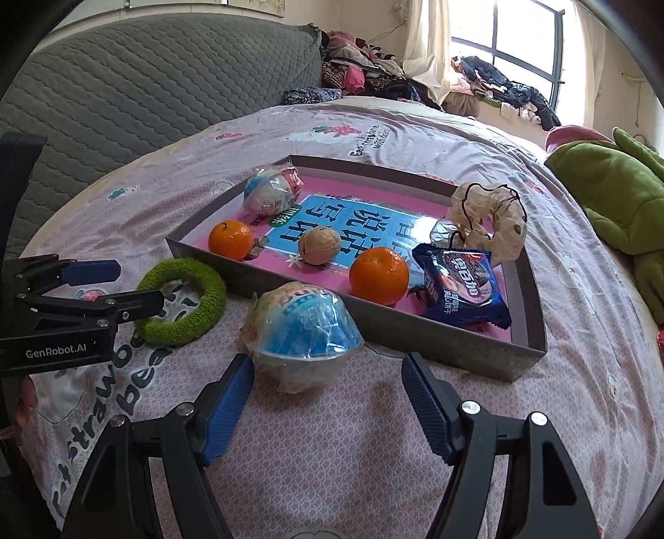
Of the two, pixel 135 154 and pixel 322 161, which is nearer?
pixel 322 161

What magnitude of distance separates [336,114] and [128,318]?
0.793 m

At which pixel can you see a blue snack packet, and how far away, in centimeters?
(461,290), 14.9 centimeters

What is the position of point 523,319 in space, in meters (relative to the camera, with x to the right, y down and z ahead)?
(0.148, 0.022, 0.153)

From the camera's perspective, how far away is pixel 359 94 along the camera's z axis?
4.451ft

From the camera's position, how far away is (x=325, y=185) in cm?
31.3

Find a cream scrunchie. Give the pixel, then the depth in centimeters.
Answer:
(488,219), 20.7 centimeters

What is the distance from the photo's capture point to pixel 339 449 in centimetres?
10.9

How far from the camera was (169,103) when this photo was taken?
1.746ft

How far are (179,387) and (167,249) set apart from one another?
158 millimetres

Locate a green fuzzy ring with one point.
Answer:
(182, 300)

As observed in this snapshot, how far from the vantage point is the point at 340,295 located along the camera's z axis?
0.466ft

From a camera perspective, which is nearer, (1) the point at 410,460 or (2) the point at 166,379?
(1) the point at 410,460

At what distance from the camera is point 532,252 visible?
0.233 meters

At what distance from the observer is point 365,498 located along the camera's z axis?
91mm

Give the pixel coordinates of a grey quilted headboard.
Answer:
(145, 95)

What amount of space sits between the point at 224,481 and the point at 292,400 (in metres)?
0.060

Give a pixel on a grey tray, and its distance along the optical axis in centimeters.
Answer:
[436, 346], 13.8 centimeters

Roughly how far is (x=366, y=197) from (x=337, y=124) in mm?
408

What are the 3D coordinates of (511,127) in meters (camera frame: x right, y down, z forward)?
(1.844, -1.648, 1.685)

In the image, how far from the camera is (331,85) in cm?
129.9

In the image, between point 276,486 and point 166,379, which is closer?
point 276,486
